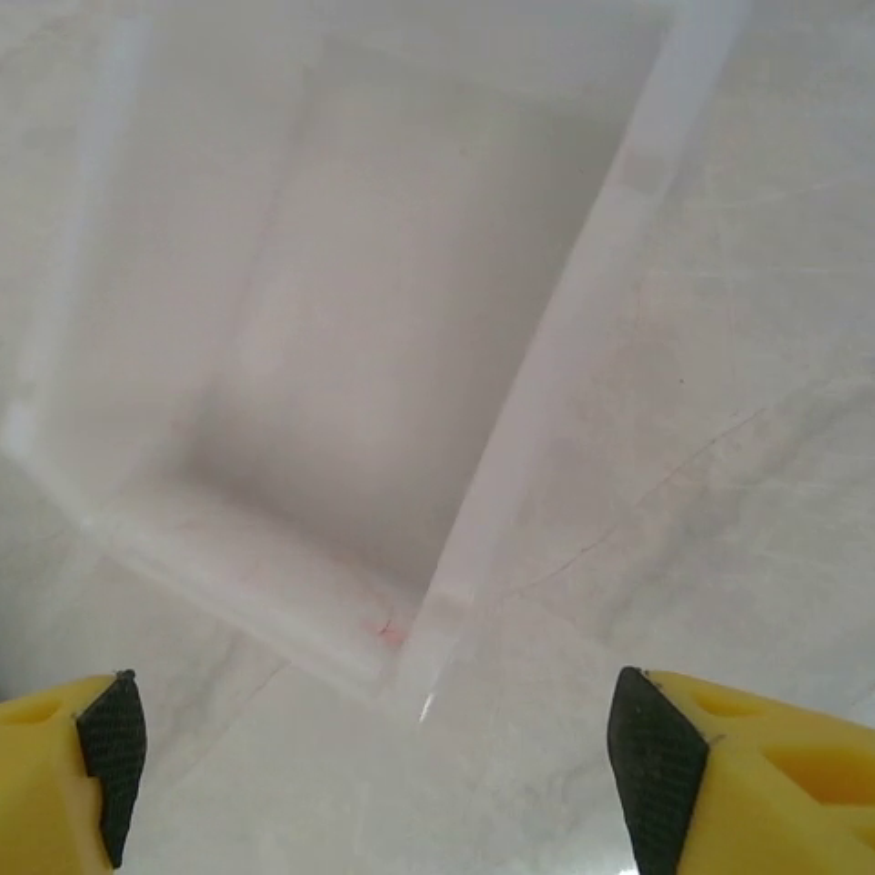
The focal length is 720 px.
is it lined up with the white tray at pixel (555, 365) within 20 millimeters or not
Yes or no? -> no
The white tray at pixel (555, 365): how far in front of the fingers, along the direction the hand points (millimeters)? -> about 127 millimeters
